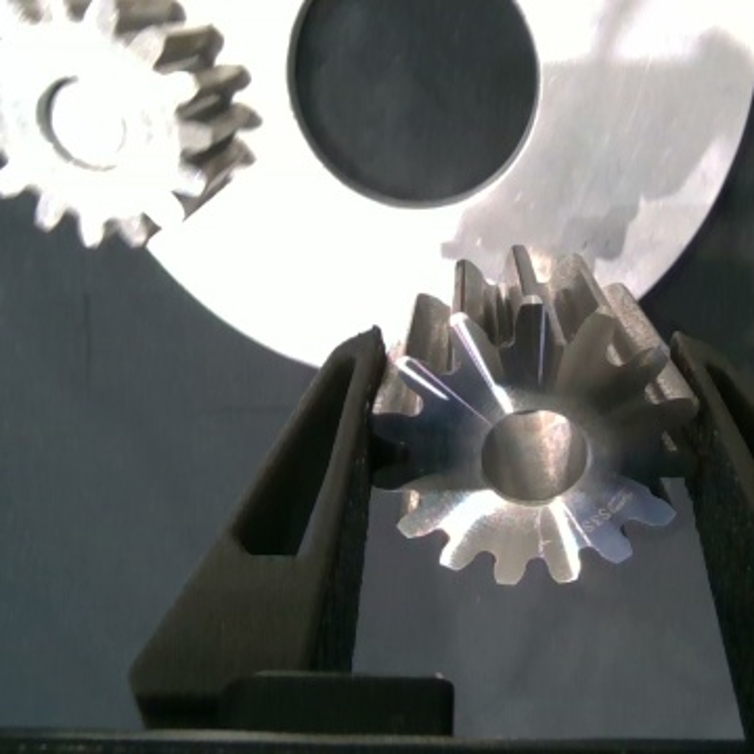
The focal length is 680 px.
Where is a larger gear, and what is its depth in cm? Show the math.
Pixel: (528, 453)
Endpoints: (383, 384), (673, 450)
Size in pixels = √((673 - 383)² + (450 - 384)²) = 297 px
True size ≈ 4.5 cm
Distance from the camera = focal length × true size / size in pixels = 680 × 4.5 / 297 = 10.3 cm
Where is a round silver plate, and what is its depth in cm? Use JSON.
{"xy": [637, 126], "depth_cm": 14.6}
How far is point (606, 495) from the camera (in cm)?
10.6
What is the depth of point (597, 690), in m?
0.24
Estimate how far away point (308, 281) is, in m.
0.16
